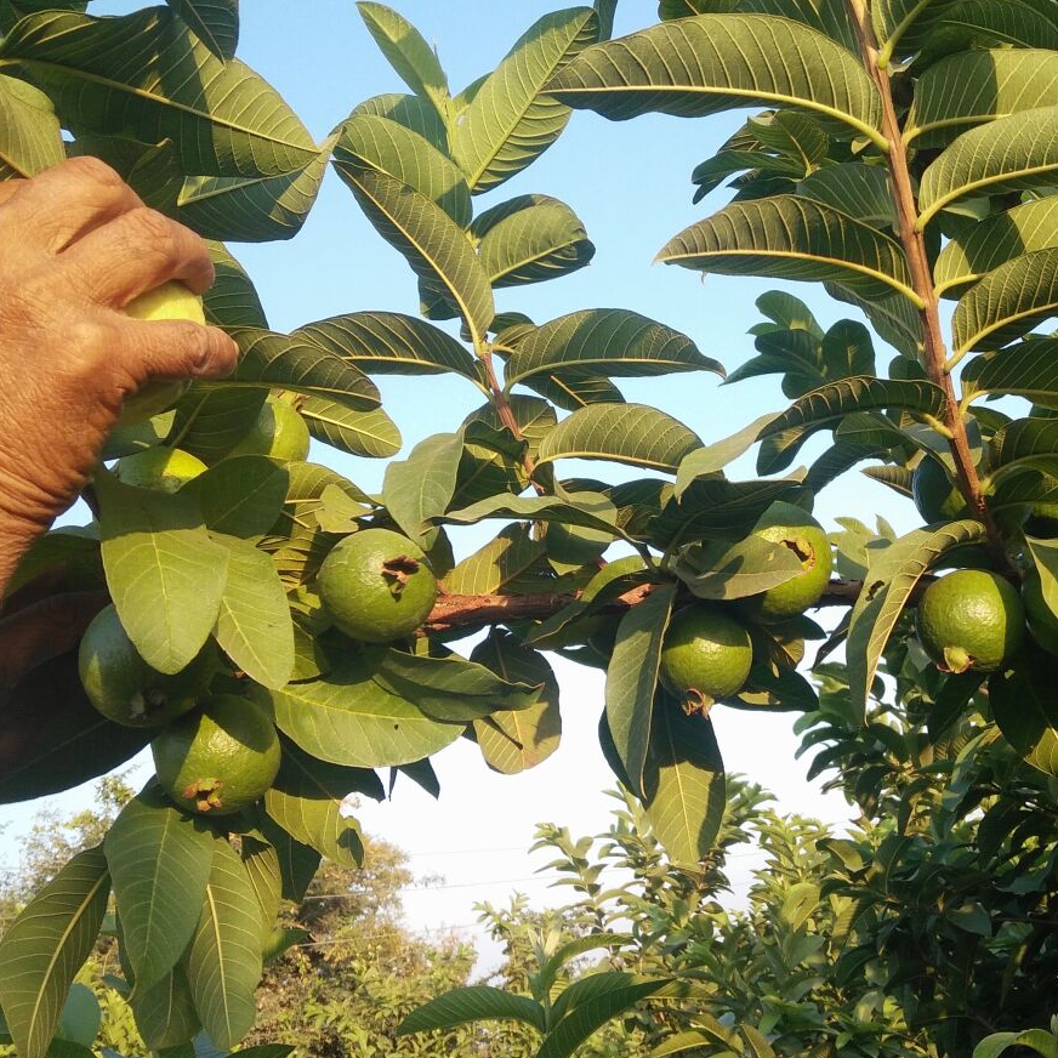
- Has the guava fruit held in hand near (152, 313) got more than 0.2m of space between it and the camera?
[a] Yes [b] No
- a
